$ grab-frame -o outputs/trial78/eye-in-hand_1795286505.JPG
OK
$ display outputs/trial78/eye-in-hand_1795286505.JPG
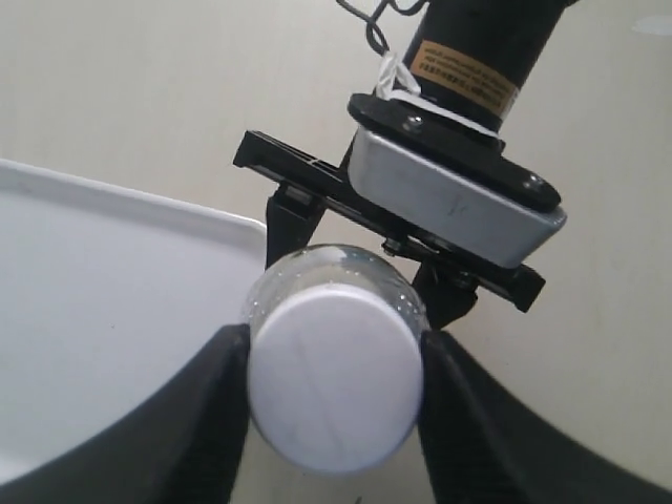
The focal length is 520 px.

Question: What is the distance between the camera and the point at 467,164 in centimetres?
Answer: 16.4

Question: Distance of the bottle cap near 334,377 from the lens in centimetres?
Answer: 9.9

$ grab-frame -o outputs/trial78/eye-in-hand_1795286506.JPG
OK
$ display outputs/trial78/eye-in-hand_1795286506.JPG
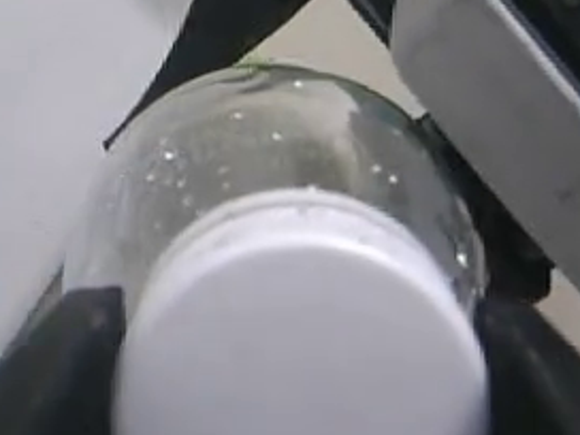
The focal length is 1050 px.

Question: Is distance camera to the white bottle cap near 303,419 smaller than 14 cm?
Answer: yep

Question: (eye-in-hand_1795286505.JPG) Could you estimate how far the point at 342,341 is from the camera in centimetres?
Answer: 10.3

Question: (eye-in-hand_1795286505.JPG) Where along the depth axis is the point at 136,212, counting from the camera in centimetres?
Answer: 36.5

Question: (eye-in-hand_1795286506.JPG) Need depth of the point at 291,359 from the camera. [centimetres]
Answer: 10.2

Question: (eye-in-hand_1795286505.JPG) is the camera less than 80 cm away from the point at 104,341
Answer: yep

